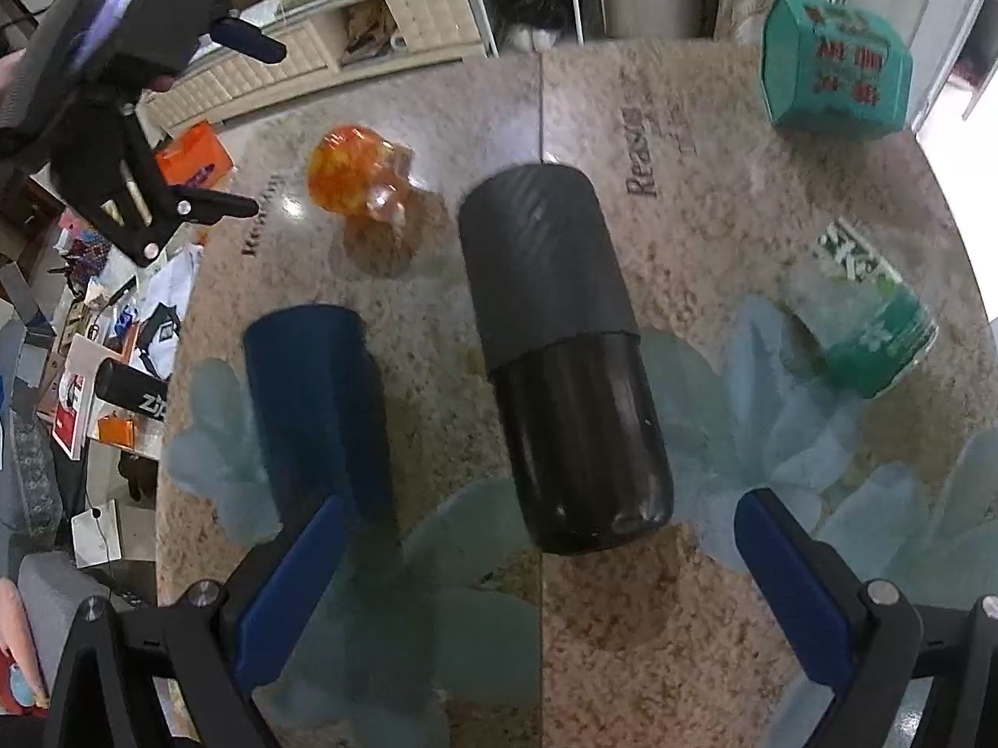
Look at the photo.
The green box has a depth from the camera of 8 inches.
The true width of the big black cylinder at pixel (x=549, y=298) is 3 inches.
The camera is separated from the big black cylinder at pixel (x=549, y=298) by 8 inches.
